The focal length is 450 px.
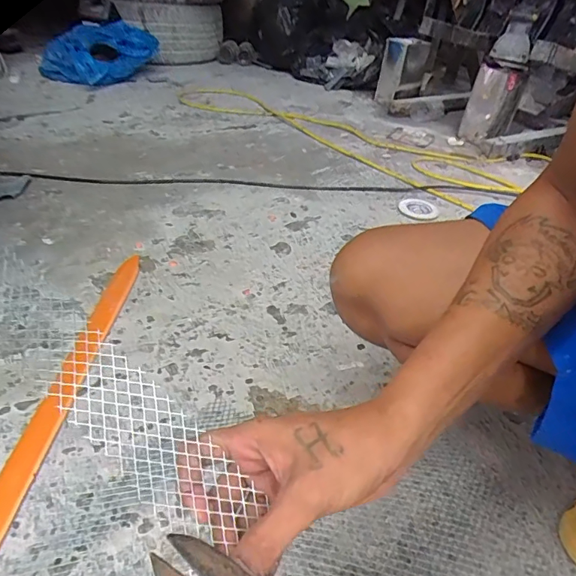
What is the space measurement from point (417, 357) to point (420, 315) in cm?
11.9

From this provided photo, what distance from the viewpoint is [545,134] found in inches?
59.99

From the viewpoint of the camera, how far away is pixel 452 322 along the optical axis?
0.305m

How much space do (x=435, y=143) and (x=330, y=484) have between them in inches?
58.08

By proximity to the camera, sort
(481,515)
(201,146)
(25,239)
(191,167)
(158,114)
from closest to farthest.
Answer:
(481,515)
(25,239)
(191,167)
(201,146)
(158,114)

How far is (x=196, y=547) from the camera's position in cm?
23.1

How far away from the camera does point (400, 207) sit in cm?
109.4

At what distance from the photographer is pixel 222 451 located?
27.2 cm

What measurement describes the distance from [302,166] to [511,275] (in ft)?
3.241

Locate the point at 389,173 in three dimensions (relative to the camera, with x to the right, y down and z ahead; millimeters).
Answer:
(282, -316, 1265)

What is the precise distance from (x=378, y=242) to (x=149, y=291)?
45.1 centimetres

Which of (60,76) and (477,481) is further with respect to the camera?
(60,76)

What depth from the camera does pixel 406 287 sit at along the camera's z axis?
0.414 metres

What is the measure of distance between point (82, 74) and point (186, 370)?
121.3 cm

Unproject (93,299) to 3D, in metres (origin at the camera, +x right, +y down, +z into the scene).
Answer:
(-0.311, 0.019, 0.731)

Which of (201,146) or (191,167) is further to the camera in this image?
(201,146)

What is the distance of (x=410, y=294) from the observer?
411mm

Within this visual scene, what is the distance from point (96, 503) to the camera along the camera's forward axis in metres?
0.474

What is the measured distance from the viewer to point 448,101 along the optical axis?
5.740 ft

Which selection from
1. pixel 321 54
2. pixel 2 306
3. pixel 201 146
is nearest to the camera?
pixel 2 306

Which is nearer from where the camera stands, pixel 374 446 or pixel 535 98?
pixel 374 446

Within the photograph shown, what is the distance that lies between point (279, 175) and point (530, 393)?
903 millimetres

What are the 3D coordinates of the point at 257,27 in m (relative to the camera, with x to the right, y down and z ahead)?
(-0.135, -1.186, 2.107)
